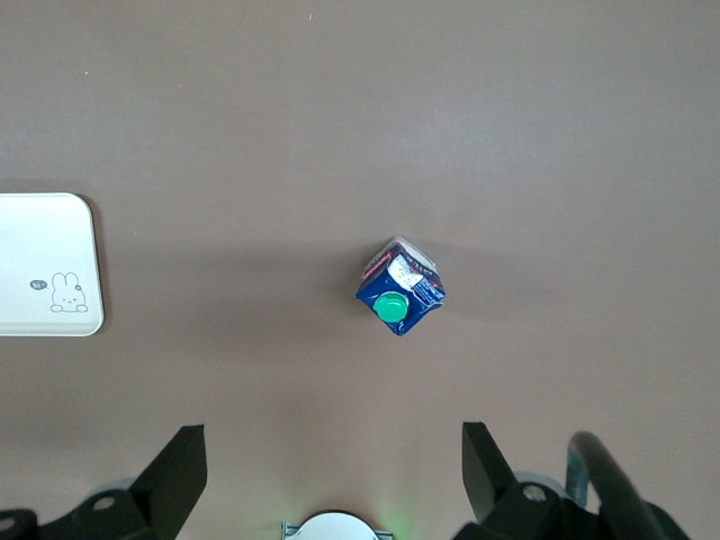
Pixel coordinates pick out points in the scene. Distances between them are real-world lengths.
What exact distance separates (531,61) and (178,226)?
54.7 centimetres

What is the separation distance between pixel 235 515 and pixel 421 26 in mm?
815

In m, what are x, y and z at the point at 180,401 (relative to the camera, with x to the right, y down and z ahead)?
(-0.294, 0.209, 0.699)

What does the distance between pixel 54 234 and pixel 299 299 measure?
1.255 feet

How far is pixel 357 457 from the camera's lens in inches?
27.62

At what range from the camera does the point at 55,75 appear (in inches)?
24.10

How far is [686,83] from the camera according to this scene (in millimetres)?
570

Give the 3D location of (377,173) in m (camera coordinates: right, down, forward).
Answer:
(0.021, -0.138, 0.615)

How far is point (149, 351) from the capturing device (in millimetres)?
685

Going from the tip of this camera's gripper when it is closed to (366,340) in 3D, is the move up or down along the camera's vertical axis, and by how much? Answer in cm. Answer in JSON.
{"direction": "down", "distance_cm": 4.4}

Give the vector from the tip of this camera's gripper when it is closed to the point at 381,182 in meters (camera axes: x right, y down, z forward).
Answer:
(0.038, -0.186, 0.453)

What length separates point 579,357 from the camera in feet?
2.13

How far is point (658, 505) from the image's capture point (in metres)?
0.69

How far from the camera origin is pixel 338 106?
1.971ft

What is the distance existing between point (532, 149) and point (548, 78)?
0.306 feet

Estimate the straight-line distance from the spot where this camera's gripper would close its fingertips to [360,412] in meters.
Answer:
0.55

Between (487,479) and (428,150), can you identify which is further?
(428,150)

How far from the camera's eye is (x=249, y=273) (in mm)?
653

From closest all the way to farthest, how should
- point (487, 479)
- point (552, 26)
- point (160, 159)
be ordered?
point (487, 479) → point (552, 26) → point (160, 159)

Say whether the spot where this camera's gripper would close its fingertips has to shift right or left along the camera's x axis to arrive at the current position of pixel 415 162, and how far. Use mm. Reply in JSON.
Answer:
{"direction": "right", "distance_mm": 85}

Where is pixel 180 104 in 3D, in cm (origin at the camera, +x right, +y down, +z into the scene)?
(-25.7, -23.7, 61.1)

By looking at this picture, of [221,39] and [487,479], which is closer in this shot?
[487,479]

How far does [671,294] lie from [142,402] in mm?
828

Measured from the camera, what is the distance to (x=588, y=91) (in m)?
0.58

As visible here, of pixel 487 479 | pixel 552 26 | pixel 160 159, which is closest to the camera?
pixel 487 479

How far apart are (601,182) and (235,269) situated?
0.54 meters
